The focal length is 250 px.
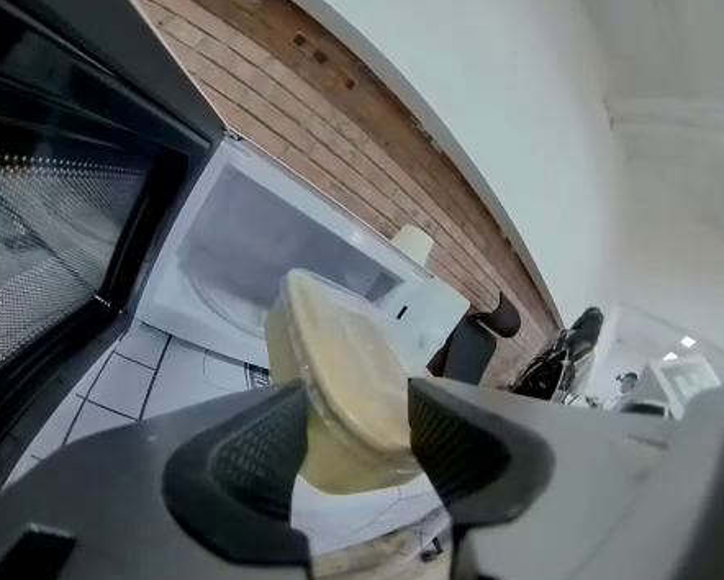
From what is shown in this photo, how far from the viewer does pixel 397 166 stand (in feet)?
2.484

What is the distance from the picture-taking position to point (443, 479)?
0.094m

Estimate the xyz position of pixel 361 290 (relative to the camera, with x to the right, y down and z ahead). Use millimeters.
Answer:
(-1, 2, 441)

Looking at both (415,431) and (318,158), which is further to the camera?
(318,158)

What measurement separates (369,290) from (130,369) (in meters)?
0.349

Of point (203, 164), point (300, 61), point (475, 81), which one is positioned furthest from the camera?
point (475, 81)

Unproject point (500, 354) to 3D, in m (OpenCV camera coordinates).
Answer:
(1.006, 0.488, 1.684)

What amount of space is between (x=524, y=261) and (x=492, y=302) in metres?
0.290

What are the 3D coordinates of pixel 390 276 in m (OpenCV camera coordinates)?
(0.045, -0.022, 0.388)

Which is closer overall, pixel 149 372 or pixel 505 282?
pixel 149 372

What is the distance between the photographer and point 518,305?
1491 mm

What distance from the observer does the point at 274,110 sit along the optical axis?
1.773 feet

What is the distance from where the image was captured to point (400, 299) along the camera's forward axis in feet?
1.235

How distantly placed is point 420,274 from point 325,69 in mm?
649

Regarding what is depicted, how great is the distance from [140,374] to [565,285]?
2.052 metres

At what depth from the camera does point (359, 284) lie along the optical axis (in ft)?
1.481

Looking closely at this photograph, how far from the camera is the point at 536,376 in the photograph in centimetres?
150.3

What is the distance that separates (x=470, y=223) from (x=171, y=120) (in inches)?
43.12

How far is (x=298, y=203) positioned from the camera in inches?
10.02

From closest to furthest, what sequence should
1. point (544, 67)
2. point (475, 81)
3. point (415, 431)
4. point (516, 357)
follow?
point (415, 431) < point (475, 81) < point (544, 67) < point (516, 357)

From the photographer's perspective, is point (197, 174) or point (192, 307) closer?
point (197, 174)

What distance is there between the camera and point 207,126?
0.450 feet

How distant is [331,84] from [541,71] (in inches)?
35.16
